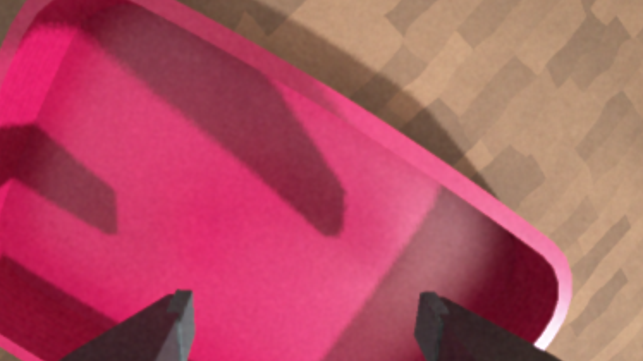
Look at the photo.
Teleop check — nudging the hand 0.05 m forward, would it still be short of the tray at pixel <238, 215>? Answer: no
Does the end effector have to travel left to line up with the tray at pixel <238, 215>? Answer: yes
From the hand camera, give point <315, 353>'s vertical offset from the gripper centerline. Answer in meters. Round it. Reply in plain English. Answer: Jog 0.03 m down.
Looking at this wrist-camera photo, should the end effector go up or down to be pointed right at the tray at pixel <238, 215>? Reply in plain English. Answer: Up, toward the tray at pixel <238, 215>.
